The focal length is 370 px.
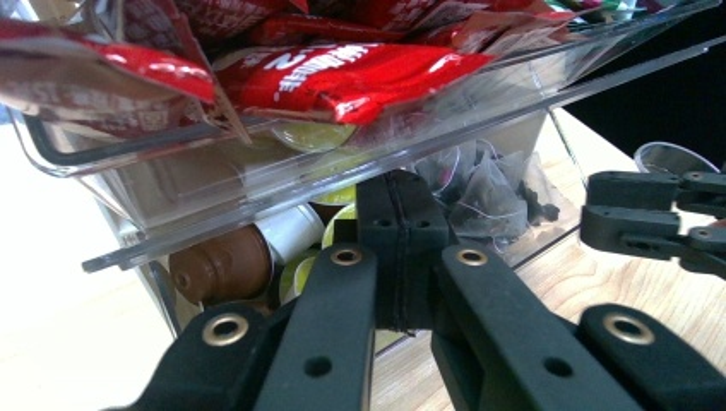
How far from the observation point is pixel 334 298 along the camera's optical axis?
0.064 metres

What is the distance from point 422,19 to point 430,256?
0.051 meters

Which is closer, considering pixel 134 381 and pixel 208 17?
pixel 208 17

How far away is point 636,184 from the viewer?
0.202 metres

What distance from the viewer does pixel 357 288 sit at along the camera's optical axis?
0.067 metres

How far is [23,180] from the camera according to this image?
28.5 cm

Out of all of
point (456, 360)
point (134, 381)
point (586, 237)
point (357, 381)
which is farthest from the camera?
point (134, 381)

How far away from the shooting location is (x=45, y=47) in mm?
32

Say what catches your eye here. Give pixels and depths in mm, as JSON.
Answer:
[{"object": "capsules", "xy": [223, 266], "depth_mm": 177}]

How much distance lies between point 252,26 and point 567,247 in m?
0.337

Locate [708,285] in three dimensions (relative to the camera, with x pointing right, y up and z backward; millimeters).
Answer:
(306, -70, -327)

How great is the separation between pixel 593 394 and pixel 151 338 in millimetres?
254

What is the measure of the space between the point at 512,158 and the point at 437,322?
0.218m

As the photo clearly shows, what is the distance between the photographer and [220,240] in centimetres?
18.0

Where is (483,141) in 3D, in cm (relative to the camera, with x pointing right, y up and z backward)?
(9.1, 4.9, -27.9)

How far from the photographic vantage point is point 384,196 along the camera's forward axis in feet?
0.333

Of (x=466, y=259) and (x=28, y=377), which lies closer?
(x=466, y=259)

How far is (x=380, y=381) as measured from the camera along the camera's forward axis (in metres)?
0.236
